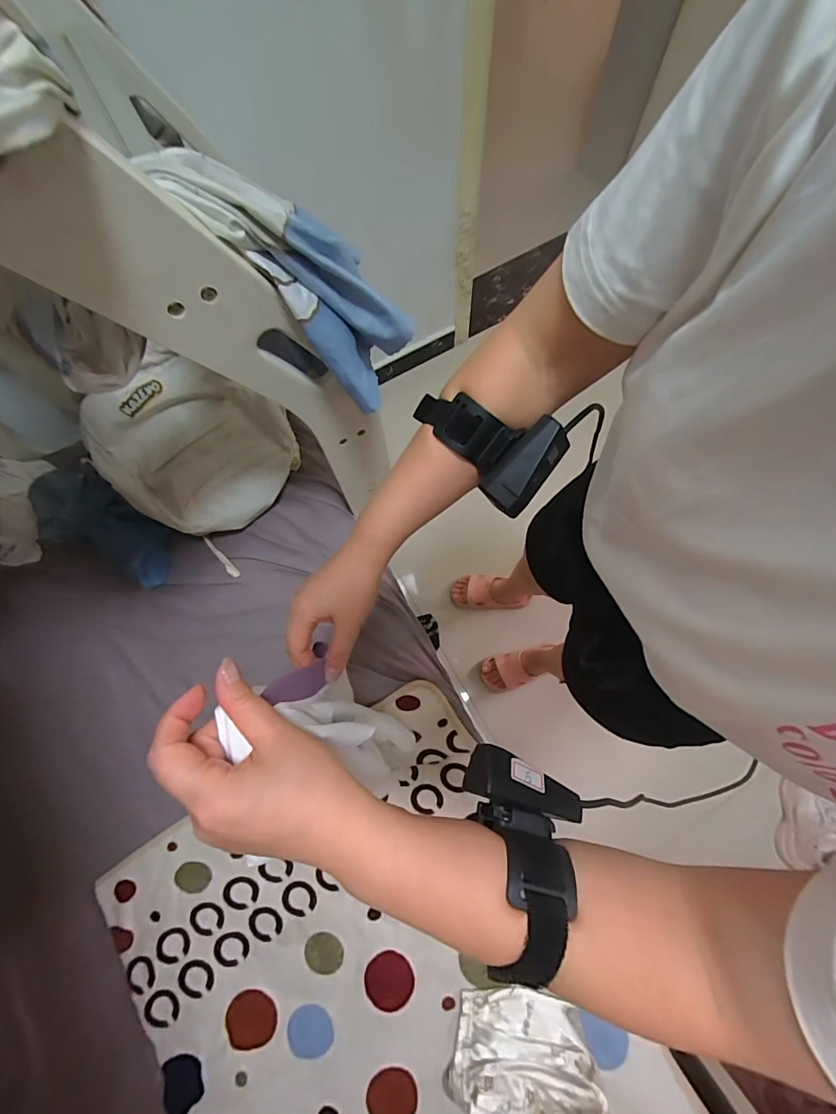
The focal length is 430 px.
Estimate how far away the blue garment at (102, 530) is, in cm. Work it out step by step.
Edges: (31, 487), (172, 554)
True size ~ 31.8 cm
Apparent size = sqrt((172 - 31)**2 + (554 - 487)**2) = 156 px
Depth = focal length * true size / apparent size = 430 * 31.8 / 156 = 87.7 cm
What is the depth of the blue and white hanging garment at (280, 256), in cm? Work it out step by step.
Edges: (138, 155), (377, 410)
True size ~ 34.5 cm
Apparent size = sqrt((377 - 138)**2 + (410 - 155)**2) = 349 px
Depth = focal length * true size / apparent size = 430 * 34.5 / 349 = 42.5 cm
